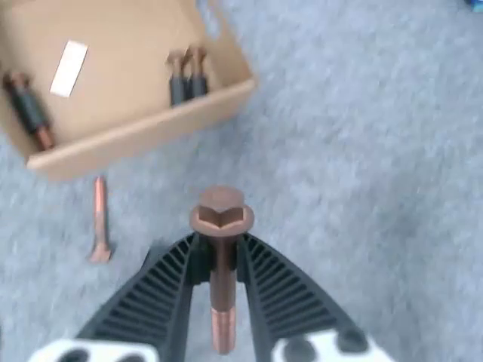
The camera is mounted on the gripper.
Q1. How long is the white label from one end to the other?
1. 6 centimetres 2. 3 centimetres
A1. 1.

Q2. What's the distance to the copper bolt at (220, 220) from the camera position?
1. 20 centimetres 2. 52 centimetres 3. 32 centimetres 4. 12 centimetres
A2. 4.

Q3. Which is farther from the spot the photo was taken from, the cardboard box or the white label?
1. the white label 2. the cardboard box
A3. 1.

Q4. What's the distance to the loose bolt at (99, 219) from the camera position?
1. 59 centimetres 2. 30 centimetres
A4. 2.

